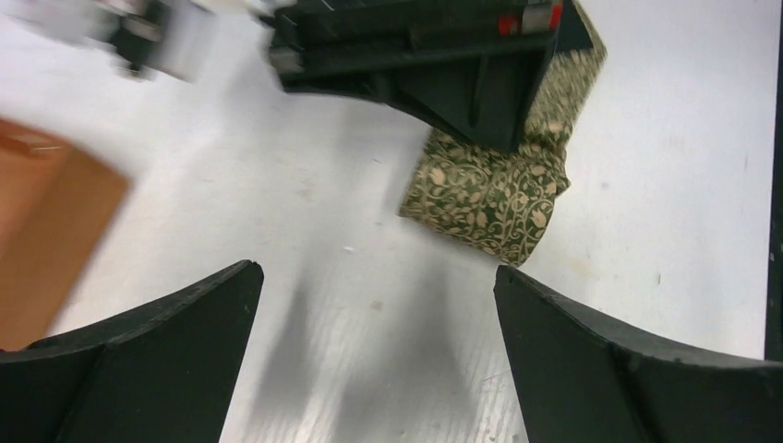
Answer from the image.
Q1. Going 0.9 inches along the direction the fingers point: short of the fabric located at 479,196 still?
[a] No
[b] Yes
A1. b

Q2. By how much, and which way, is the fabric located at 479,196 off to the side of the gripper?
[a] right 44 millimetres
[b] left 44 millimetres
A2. a

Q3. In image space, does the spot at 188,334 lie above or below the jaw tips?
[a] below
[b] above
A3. a

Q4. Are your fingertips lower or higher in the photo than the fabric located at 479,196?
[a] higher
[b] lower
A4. b

